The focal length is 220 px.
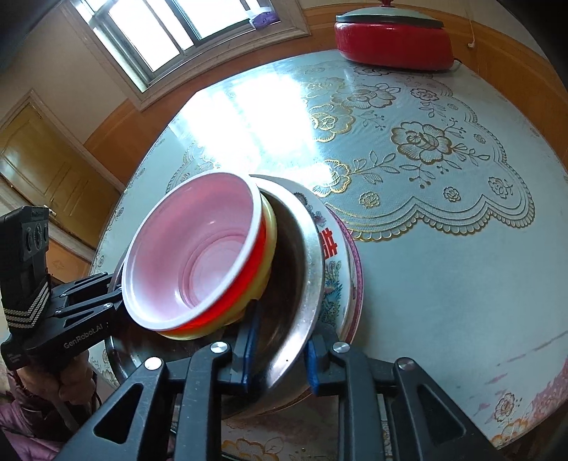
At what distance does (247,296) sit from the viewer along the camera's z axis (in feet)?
0.35

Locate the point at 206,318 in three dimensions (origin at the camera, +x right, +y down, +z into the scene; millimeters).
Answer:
(-35, 34, 97)

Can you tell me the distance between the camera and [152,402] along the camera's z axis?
0.05 metres

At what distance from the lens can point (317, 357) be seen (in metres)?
0.07

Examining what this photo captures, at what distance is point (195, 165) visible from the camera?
1.165 feet

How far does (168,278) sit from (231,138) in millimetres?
298

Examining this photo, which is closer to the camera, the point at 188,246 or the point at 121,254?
the point at 188,246

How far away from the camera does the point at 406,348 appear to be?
0.13 m

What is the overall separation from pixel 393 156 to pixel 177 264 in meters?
0.26

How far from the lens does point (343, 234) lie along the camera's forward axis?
0.14m

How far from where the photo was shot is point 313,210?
0.15 meters

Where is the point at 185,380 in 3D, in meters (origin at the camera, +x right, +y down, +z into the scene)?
(-0.032, 0.045, 0.059)

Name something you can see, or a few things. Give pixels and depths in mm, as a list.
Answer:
- flower-painted white porcelain plate (334, 262): 133 mm
- wide stainless-steel bowl (305, 270): 110 mm

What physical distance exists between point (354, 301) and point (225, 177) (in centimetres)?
11.9

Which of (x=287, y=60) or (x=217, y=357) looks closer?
(x=217, y=357)

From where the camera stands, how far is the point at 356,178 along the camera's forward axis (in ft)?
0.72

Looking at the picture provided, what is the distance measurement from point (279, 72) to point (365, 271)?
614 mm

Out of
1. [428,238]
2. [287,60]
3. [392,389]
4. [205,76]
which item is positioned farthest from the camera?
[205,76]
